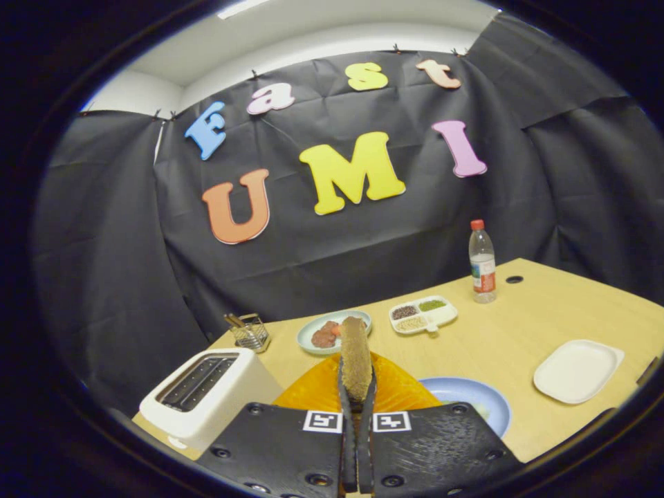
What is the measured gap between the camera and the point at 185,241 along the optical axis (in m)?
0.84

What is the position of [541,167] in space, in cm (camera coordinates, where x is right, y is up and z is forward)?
(96.3, 46.3, 61.4)

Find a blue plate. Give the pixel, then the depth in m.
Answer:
[476,401], 0.169 m

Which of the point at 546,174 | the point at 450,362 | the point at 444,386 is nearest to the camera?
the point at 444,386

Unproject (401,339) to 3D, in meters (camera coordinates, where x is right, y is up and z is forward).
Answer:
(0.147, -0.232, 0.437)

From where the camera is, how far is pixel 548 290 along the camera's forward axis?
0.34 meters

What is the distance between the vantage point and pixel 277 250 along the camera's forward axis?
2.790ft

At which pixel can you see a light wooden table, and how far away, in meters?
(511,332), 0.293 meters

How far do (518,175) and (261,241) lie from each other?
115.8cm

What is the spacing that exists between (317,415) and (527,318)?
0.48 metres

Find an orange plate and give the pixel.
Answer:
[400, 391]

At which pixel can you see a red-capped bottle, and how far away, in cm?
(482, 263), 43.1 cm

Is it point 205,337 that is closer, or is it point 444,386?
point 444,386

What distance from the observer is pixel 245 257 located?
0.86m

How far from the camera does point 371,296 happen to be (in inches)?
32.63

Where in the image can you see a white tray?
[577,370]

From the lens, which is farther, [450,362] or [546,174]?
[546,174]

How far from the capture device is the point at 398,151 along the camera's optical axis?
2.562 ft

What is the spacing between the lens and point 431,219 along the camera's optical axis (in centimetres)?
78.5

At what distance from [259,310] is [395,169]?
33.50 inches

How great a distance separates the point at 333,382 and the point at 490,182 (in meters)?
1.00

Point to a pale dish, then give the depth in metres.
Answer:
[310, 330], 0.597 metres

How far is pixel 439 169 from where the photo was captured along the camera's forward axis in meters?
0.76
